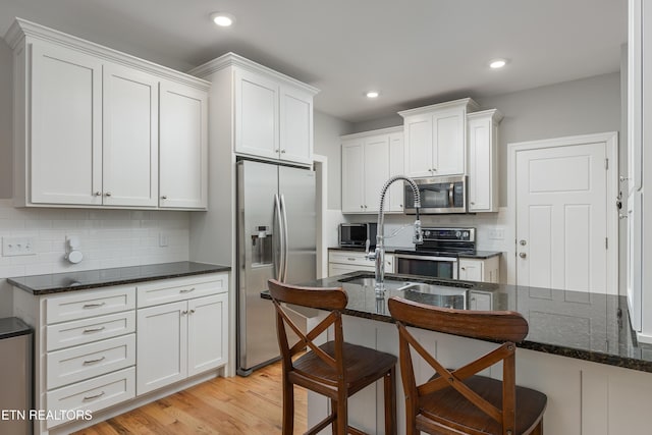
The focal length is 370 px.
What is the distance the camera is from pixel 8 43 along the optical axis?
2.44 meters

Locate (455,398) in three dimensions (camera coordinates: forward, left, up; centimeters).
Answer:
(129, -45, -62)

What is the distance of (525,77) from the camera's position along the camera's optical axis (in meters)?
3.77

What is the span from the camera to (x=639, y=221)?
44.3 inches

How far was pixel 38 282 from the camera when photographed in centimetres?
229

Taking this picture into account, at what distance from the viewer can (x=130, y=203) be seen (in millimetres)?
2740

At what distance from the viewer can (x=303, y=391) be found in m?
2.81

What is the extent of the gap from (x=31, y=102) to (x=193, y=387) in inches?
87.6

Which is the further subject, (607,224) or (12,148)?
(607,224)

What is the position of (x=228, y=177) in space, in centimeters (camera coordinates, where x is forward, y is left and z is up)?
(307, 80, 32)

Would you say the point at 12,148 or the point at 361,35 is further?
the point at 361,35

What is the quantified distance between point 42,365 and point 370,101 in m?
3.95

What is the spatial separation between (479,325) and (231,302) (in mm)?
2392

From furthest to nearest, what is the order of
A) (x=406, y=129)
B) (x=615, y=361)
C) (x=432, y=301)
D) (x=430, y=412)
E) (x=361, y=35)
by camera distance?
(x=406, y=129) → (x=361, y=35) → (x=432, y=301) → (x=430, y=412) → (x=615, y=361)

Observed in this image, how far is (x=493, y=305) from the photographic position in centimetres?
160

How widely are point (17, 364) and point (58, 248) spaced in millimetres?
822

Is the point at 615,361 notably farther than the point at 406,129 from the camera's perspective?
No

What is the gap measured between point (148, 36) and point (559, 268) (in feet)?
14.2

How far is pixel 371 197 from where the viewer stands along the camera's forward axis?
497cm

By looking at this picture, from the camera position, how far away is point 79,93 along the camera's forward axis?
248 cm

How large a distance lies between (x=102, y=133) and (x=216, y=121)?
0.89m

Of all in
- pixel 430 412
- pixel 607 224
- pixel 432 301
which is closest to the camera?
pixel 430 412

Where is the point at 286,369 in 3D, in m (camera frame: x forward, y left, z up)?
(1.66, 0.17, -0.67)
